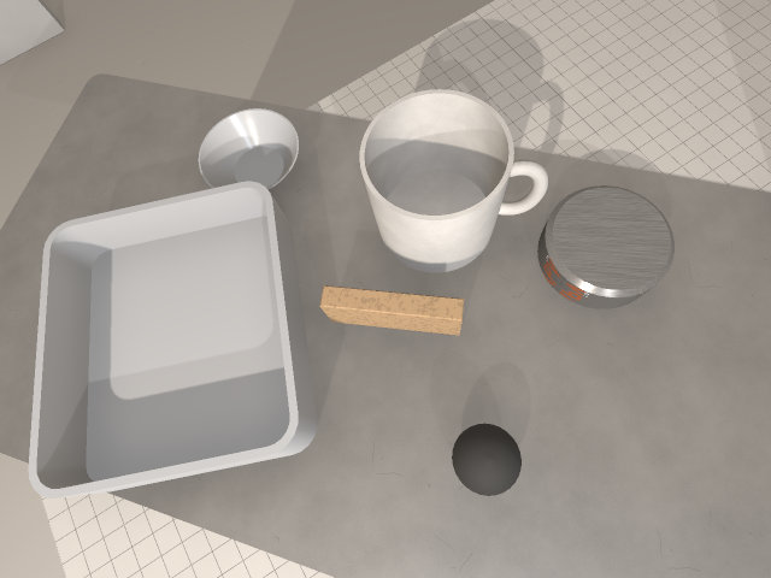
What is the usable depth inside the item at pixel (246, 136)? 2.4cm
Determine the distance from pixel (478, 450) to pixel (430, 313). 8.9cm
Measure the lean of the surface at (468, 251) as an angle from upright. 2 deg
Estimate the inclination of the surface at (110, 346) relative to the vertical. 90 deg
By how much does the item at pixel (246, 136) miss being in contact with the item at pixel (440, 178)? 7.1cm
